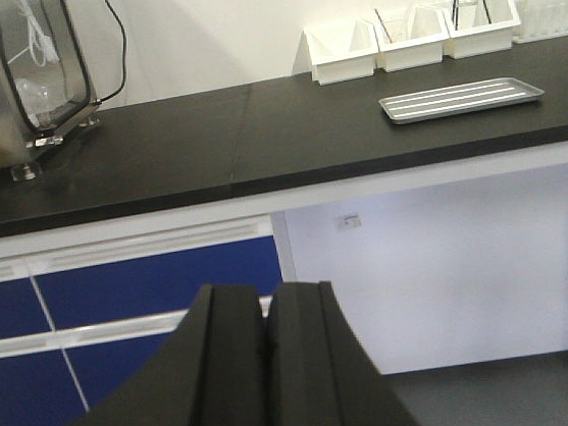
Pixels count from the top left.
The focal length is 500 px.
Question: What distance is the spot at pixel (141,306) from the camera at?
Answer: About 32.3 inches.

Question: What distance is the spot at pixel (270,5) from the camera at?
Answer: About 51.4 inches.

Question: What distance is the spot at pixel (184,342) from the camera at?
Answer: About 3.6 inches.

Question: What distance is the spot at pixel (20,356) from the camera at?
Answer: About 33.6 inches.

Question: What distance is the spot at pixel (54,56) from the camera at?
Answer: About 44.2 inches.

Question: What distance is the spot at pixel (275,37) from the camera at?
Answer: About 52.7 inches.

